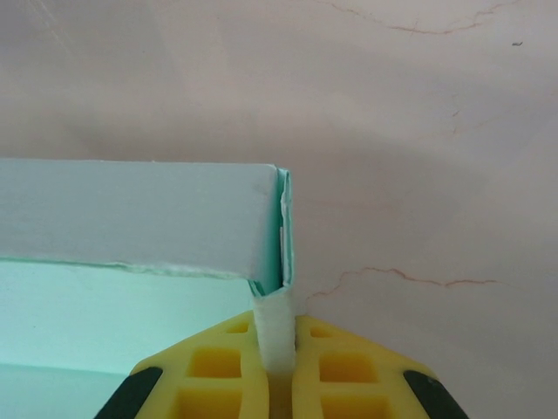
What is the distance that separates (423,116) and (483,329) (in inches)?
4.79

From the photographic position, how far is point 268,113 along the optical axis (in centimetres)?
21.7

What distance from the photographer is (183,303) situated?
120mm

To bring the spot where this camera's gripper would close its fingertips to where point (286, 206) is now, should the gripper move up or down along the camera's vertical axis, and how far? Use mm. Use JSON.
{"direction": "up", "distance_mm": 34}

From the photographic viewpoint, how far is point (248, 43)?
244 mm

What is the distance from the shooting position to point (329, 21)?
245mm

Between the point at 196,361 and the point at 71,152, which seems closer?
the point at 196,361

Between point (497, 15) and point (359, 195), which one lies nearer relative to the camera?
point (359, 195)

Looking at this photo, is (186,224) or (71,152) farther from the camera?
(71,152)

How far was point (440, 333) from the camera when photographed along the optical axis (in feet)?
0.516

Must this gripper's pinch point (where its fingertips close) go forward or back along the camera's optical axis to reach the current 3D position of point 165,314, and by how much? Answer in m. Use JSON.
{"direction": "forward", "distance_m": 0.030}

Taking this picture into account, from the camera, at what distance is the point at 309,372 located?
0.064 metres

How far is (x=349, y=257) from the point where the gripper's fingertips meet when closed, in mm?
89

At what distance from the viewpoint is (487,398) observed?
0.478 feet

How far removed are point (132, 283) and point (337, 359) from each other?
78 millimetres

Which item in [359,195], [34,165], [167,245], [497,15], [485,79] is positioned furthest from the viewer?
[497,15]

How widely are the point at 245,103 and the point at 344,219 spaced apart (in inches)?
3.96

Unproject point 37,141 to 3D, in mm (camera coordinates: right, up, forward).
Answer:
(-159, 45, 225)

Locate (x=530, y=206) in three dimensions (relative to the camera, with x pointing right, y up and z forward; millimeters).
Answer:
(132, 2, 177)

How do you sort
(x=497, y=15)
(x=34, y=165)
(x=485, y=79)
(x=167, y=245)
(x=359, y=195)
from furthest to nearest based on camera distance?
(x=497, y=15)
(x=485, y=79)
(x=359, y=195)
(x=34, y=165)
(x=167, y=245)

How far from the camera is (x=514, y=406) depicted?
0.144 meters

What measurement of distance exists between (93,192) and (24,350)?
0.376ft

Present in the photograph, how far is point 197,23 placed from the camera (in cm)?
25.7

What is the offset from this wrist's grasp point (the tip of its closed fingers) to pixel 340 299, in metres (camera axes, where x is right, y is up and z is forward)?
(0.030, -0.011, 0.074)

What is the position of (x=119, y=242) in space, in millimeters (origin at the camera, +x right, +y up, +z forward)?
(-29, -6, 63)

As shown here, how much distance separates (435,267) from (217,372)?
0.133 metres

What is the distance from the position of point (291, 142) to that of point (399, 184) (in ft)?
0.220
